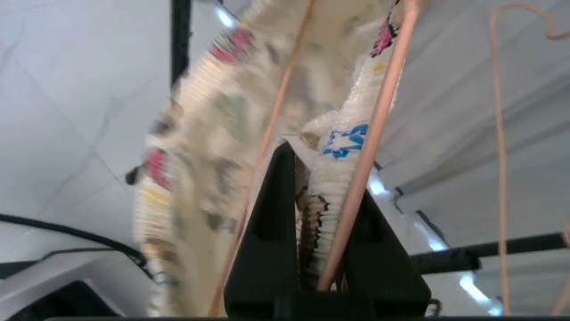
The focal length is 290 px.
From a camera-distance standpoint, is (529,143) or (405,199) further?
(405,199)

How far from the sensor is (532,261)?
3.602 ft

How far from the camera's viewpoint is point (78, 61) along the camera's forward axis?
1.126 m

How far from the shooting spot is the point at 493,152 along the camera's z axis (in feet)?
3.100

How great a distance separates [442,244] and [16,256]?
5.357 feet

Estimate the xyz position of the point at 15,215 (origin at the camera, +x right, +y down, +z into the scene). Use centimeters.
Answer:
(-82.7, 17.2, 88.1)

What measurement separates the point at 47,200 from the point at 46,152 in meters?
0.171

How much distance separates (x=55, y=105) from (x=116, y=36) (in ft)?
1.292

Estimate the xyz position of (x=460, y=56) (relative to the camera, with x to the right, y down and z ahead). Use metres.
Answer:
(0.580, -0.335, 0.926)

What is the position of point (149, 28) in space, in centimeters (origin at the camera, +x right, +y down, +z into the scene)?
(-59.6, -58.9, 128.0)

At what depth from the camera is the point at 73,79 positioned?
1.093 m

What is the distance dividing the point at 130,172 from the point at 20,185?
32.0 centimetres

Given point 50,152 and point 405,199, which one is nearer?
point 50,152

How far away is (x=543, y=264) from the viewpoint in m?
1.066

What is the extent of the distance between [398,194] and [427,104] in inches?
17.57

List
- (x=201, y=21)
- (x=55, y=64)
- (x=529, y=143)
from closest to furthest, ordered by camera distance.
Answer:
(x=529, y=143), (x=55, y=64), (x=201, y=21)

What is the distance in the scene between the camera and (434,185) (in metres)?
1.151

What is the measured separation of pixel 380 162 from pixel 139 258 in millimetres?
1063

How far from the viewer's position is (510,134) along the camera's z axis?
896mm

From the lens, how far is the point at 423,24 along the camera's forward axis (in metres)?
0.955

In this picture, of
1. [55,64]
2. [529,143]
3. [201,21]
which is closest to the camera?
[529,143]

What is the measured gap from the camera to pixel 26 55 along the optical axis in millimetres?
1071

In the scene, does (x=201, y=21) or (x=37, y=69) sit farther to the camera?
(x=201, y=21)
